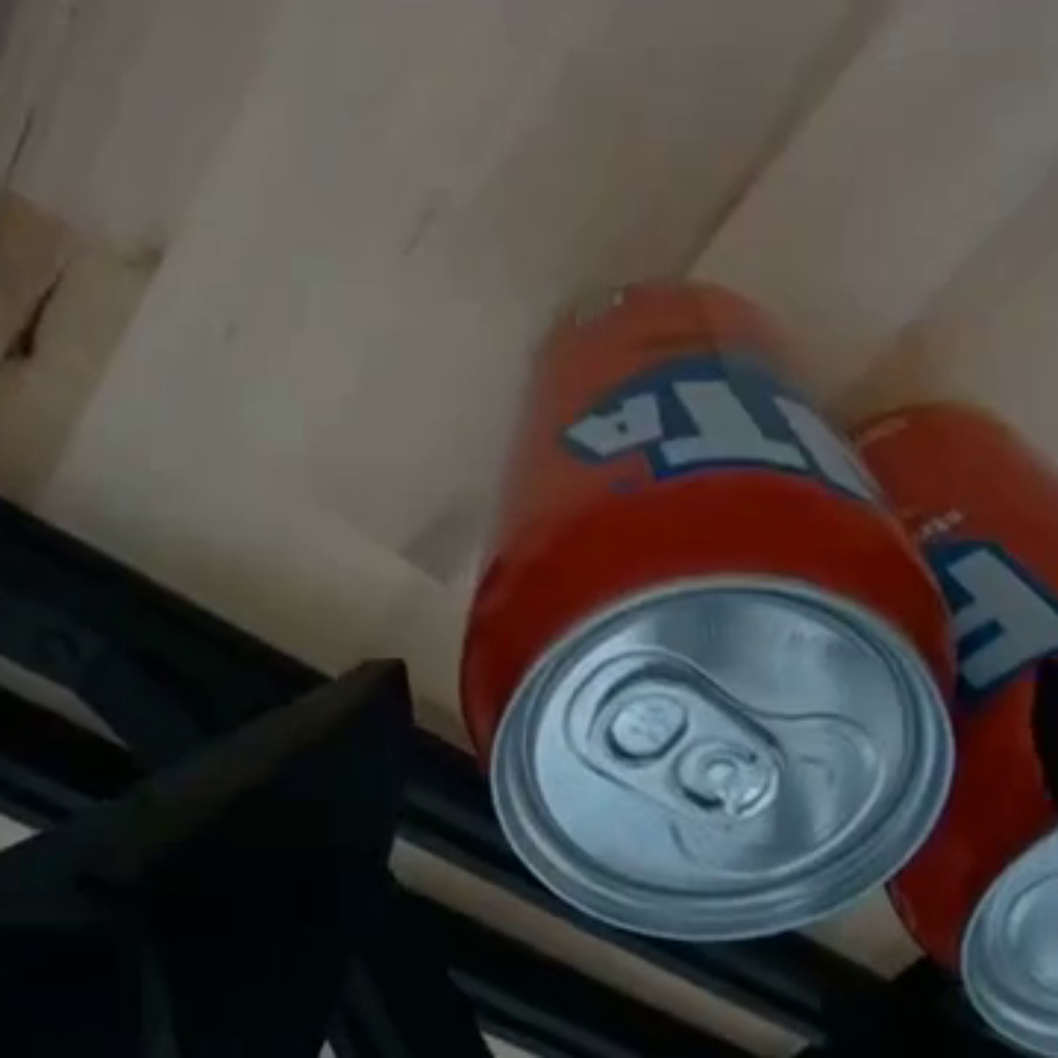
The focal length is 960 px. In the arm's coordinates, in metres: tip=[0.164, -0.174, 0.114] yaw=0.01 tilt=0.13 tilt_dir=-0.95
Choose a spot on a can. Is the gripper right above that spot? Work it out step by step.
Can: pixel (709, 633)
Where the gripper would land: (714, 706)
Error right in the image ≈ -0.001 m
Error up in the image ≈ 0.009 m
Image right, in the arm's axes = (cos(yaw), sin(yaw)) = (cos(0.01), sin(0.01)) = (1.000, 0.010)
Image up, in the arm's axes = (-sin(yaw), cos(yaw)) = (-0.010, 1.000)
Move = error right × image right + error up × image up = -0.001 × (1.000, 0.010) + 0.009 × (-0.010, 1.000) = (-0.001, 0.009) m
New position = tip + move = (0.164, -0.174) + (-0.001, 0.009) = (0.163, -0.165) m
Distance to move = √((-0.001)² + 0.009²) = 0.009 m
Lined up (within 0.02 m)? 0.009 < 0.02, so yes
